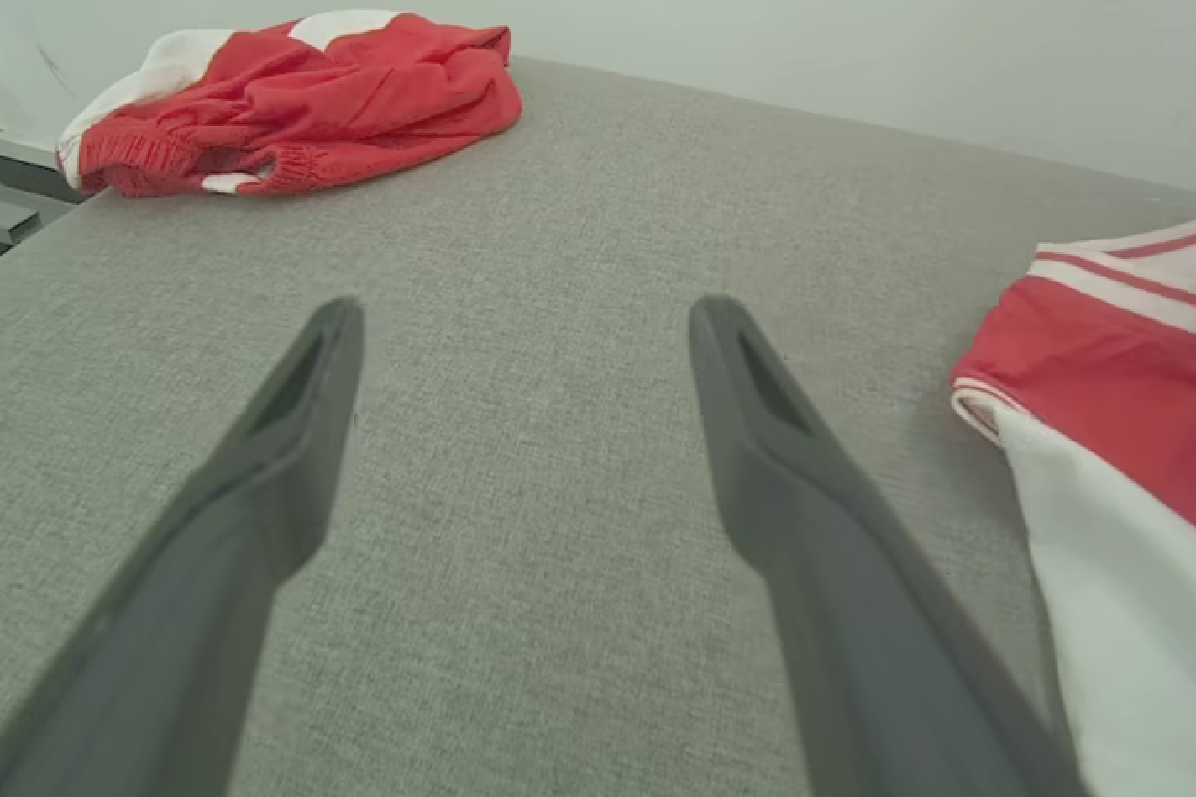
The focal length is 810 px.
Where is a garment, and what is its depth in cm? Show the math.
Position in the image: (318, 103)
Endpoints: (63, 133), (509, 78)
Apparent span = √((509 - 63)² + (133 - 78)²) = 449 px
Actual span ≈ 20.5 cm
Depth = focal length · actual span / apparent span = 810 · 20.5 / 449 = 37.0 cm
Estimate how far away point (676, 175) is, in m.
0.377
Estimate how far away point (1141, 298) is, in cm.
26.0
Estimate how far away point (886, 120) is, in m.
0.633
